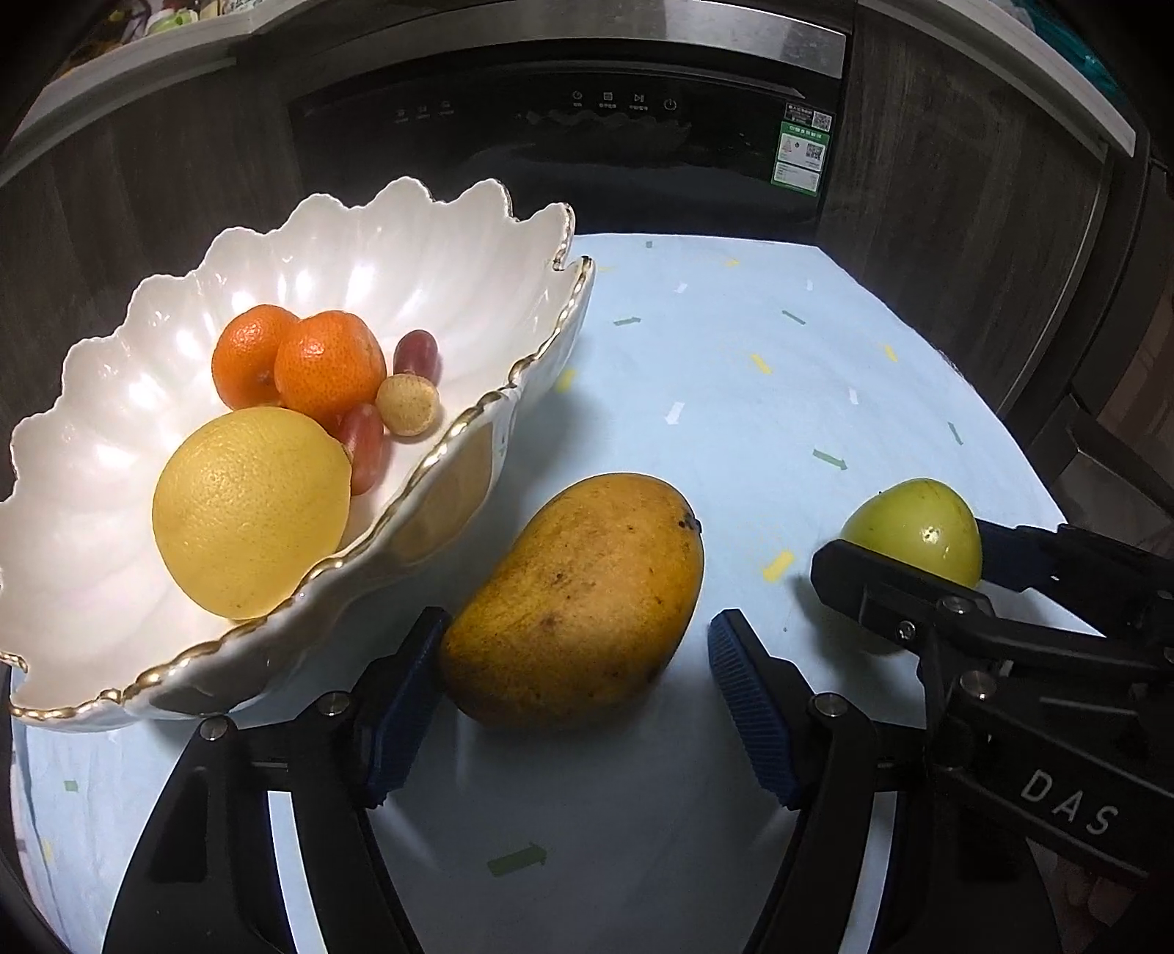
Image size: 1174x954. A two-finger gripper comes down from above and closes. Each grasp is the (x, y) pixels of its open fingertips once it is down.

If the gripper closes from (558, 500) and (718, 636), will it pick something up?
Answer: No

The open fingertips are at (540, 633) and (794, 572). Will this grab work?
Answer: No

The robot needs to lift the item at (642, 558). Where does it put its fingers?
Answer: [[446, 597], [707, 611]]

